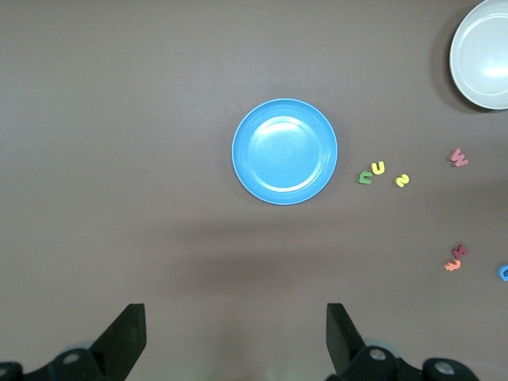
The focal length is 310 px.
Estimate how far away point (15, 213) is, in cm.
61.0
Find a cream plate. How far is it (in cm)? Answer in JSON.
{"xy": [480, 55], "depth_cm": 56.7}
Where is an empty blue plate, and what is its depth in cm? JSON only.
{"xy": [285, 152], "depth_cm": 59.1}
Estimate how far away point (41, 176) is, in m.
0.60
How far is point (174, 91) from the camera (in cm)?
57.6
